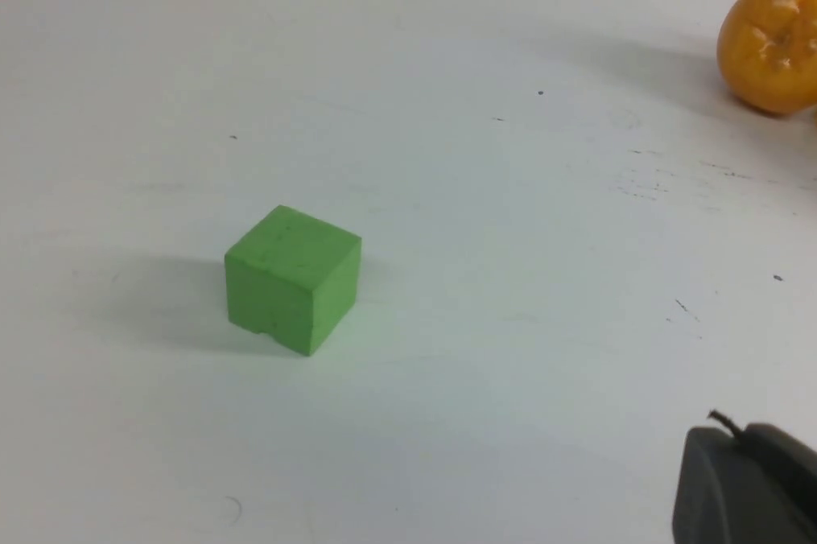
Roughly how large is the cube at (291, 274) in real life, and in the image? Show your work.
Physical size ≈ 4.6 cm
Edges: (265, 333), (316, 219)
Size in pixels = √((316 - 265)² + (333 - 219)²) = 125 px
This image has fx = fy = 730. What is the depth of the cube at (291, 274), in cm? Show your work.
Distance from the camera = focal length × physical size / size in pixels = 730 × 4.6 / 125 = 26.9 cm
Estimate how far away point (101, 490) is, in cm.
21.7
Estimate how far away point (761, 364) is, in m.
0.307
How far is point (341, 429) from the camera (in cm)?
24.8
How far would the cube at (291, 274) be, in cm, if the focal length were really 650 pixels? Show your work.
Distance from the camera = focal length × physical size / size in pixels = 650 × 4.6 / 125 = 23.9 cm
